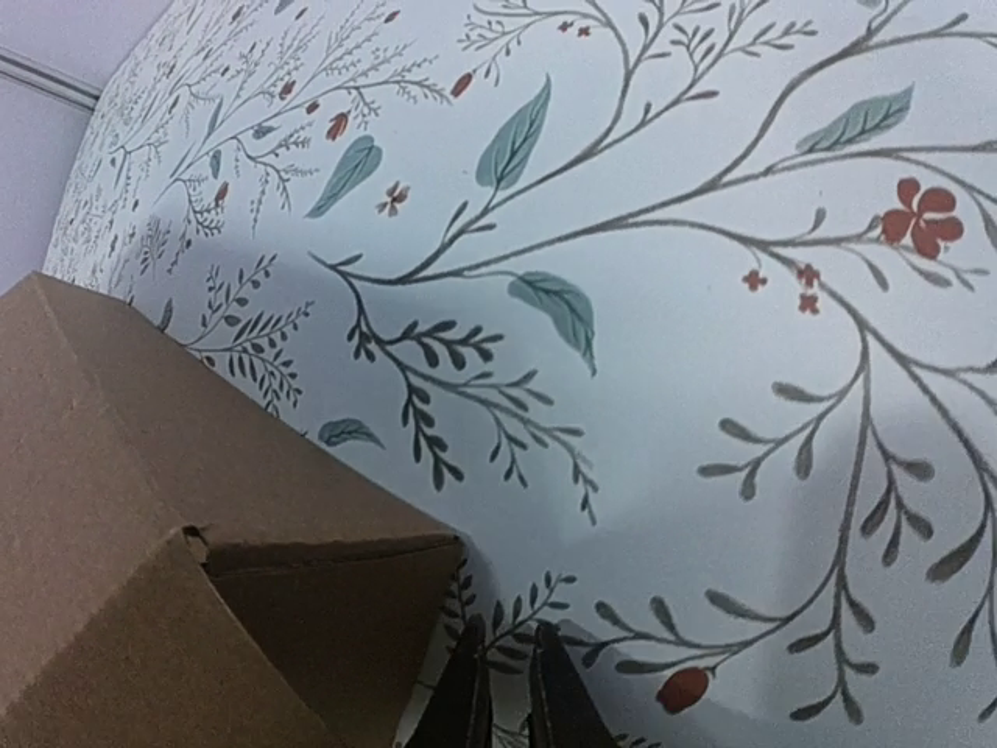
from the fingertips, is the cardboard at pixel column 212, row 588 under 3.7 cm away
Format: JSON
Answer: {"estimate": false}
